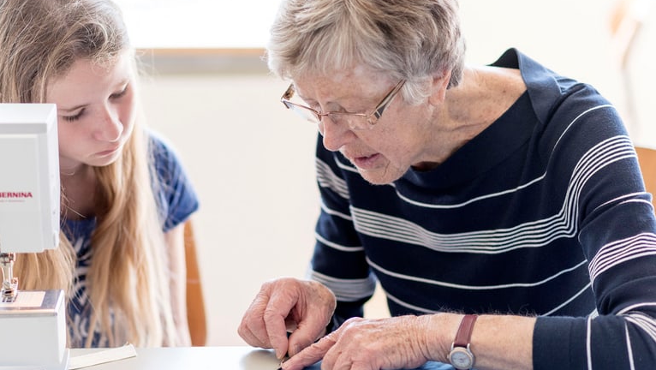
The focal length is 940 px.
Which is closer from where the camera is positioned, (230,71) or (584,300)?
(584,300)

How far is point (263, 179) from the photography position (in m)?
3.15

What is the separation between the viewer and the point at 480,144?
5.17ft

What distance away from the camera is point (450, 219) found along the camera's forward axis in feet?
5.41

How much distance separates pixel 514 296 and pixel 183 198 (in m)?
0.78

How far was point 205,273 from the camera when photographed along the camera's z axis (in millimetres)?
3171

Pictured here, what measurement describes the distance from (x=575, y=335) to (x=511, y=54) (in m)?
0.61

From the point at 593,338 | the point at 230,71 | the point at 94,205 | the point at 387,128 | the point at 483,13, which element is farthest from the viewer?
the point at 483,13

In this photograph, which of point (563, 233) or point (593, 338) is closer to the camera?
point (593, 338)

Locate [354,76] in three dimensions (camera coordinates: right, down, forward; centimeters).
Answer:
(4, -16, 139)

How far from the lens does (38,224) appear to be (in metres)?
1.24

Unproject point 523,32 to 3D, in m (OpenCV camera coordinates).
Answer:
(0.82, -0.64, 3.98)

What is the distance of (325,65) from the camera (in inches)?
54.4

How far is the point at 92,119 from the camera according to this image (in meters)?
1.64

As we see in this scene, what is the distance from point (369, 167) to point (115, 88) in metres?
0.48

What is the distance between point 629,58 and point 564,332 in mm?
2881

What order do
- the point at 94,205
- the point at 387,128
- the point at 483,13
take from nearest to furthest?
the point at 387,128, the point at 94,205, the point at 483,13

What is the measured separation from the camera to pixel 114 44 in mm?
1662

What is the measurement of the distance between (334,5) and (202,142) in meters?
1.82

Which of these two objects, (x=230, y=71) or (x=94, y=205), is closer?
(x=94, y=205)

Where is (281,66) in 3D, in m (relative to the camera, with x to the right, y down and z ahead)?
(-0.07, -0.18, 1.42)

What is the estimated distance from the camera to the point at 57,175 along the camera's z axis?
4.20 feet

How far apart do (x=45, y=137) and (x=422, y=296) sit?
82 centimetres
